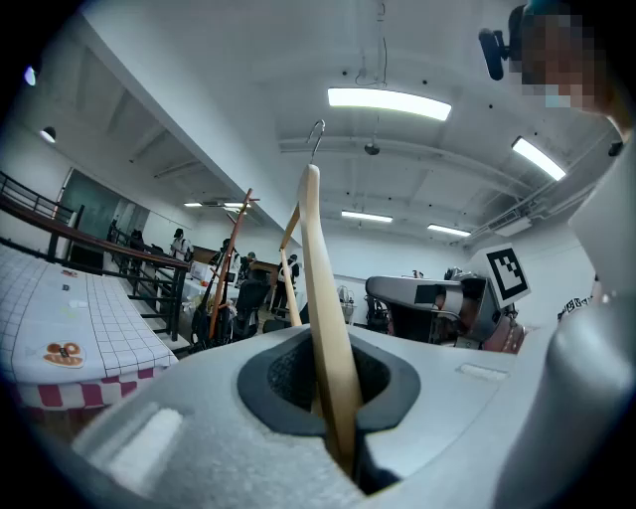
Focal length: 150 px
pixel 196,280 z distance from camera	1.68 m
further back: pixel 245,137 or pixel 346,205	pixel 346,205
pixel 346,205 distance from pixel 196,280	3.45 m
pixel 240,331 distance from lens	1.42 m
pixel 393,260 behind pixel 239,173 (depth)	2.31 m
